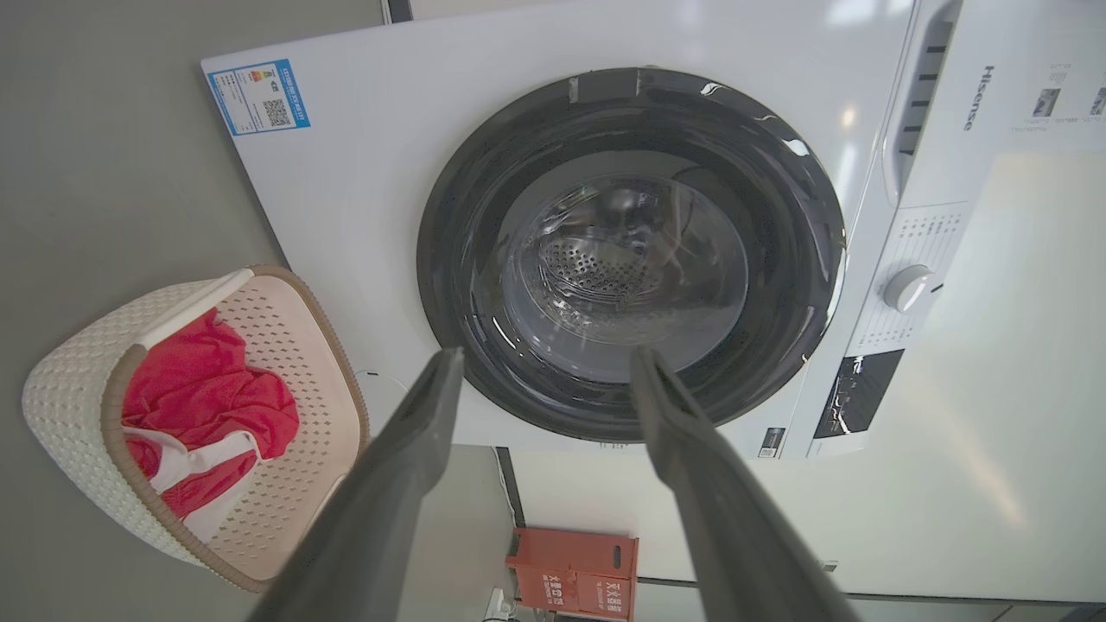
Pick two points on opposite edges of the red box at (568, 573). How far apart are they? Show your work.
Real size ≈ 48.4 cm
Edge pixels: (512, 568), (636, 579)
Size in pixels = √((636 − 512)² + (579 − 568)²) = 124 px
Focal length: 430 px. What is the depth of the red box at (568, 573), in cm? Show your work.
Depth = focal length × real size ÷ size in pixels = 430 × 48.4 ÷ 124 = 167.8 cm
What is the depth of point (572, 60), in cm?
41.4
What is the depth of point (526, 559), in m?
1.59
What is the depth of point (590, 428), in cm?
62.5
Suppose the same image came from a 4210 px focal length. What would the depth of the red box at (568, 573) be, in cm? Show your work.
Depth = focal length × real size ÷ size in pixels = 4210 × 48.4 ÷ 124 = 1643.3 cm
